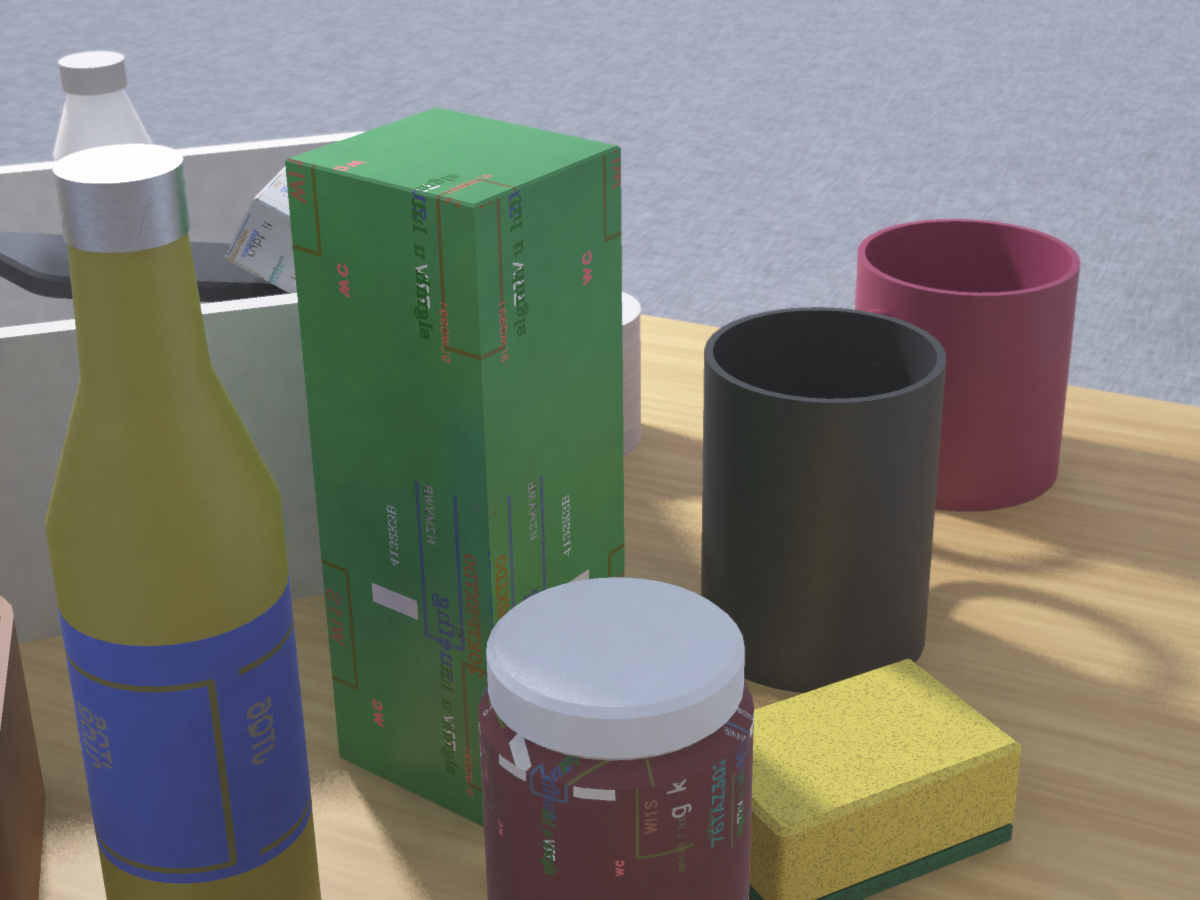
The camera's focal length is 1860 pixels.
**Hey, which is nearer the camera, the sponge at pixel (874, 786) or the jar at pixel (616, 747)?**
the jar

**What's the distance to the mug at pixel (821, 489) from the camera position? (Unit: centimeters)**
61.3 cm

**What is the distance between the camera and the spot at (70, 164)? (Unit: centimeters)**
44.2 cm

